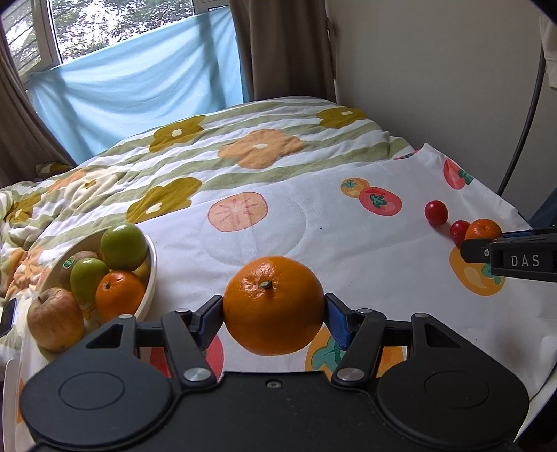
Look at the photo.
### What's the camera's distance to the bowl?
About 29.1 cm

### In the real world, how wide is the large orange @ column 273, row 303?
About 5.2 cm

